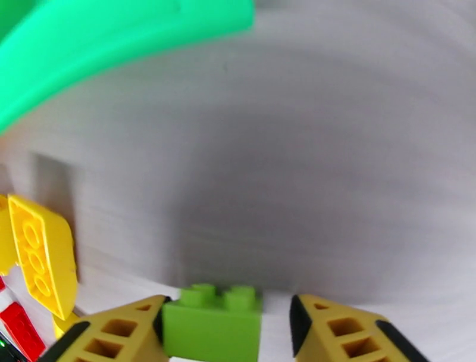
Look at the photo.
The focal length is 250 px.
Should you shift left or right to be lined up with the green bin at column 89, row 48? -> left
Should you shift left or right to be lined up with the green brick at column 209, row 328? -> left
